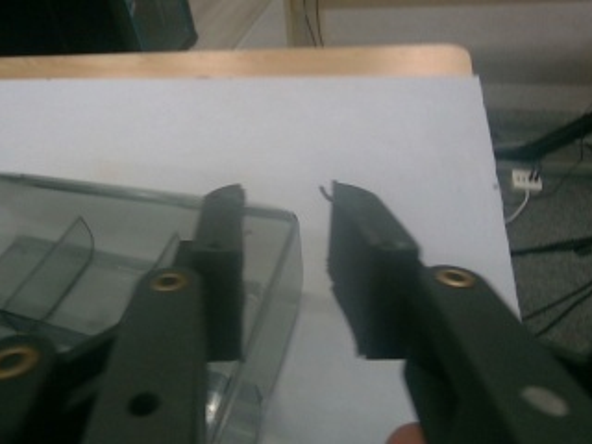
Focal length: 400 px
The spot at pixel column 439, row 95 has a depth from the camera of 0.294 m.
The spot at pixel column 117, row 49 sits 1.433 m from the camera.
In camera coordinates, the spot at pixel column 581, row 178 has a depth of 1.161 m.
